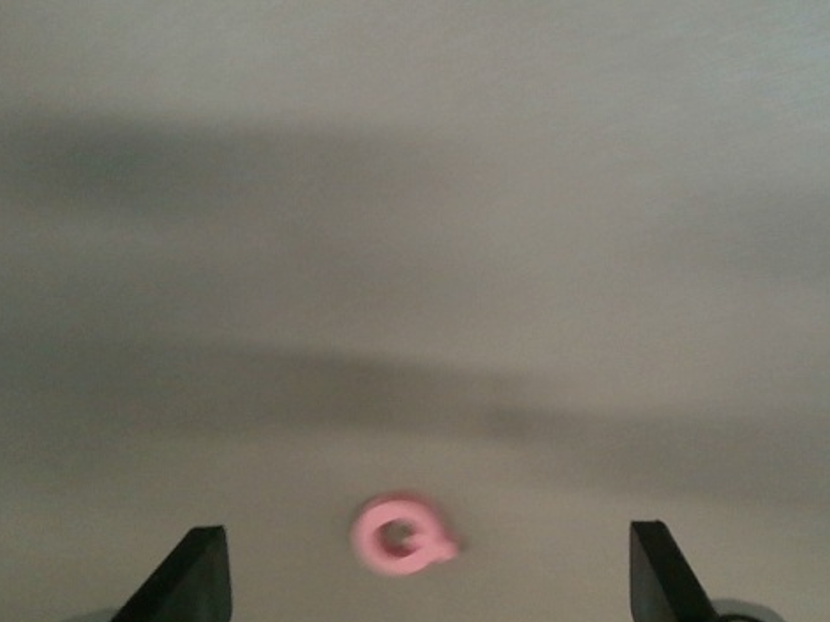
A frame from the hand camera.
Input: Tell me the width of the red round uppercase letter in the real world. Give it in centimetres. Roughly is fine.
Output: 4 cm
